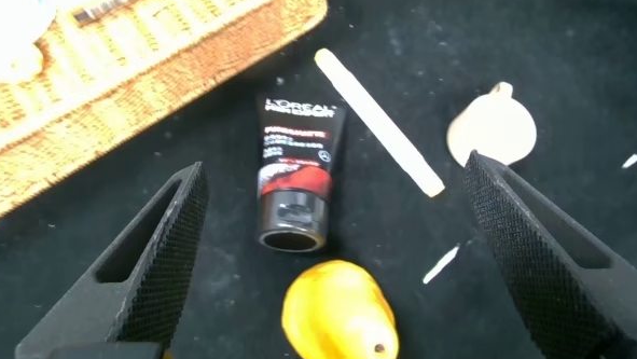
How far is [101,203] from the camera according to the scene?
0.253 m

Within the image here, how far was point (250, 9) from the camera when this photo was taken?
23.8cm

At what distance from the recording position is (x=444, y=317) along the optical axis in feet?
0.853

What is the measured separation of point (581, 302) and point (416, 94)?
262 millimetres

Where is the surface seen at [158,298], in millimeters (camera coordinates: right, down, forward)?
(-38, 28, 81)

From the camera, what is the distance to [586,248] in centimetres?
8.1

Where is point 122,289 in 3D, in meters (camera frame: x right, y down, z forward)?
(-0.041, 0.023, 0.071)

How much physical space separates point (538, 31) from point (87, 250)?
443mm

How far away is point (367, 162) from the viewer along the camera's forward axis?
287 millimetres

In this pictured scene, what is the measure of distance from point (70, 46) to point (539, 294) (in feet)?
1.135

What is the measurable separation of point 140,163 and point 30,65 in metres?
0.112

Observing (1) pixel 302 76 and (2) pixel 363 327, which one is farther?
(1) pixel 302 76

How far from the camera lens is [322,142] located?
0.852 ft

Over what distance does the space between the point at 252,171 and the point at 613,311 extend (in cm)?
23.5

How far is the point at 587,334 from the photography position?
70 mm

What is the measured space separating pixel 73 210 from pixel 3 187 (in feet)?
0.141

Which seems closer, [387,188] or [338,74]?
[387,188]

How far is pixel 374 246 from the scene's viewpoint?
0.269m

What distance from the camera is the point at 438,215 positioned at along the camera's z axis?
282 millimetres

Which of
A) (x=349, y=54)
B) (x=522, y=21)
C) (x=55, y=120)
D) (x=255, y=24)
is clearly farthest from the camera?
(x=522, y=21)

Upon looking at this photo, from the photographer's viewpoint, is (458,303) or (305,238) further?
(458,303)

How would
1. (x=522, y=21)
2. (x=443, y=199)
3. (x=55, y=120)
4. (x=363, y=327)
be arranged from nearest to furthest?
(x=363, y=327), (x=55, y=120), (x=443, y=199), (x=522, y=21)

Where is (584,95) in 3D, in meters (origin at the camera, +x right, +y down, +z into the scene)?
(0.251, -0.079, 0.333)
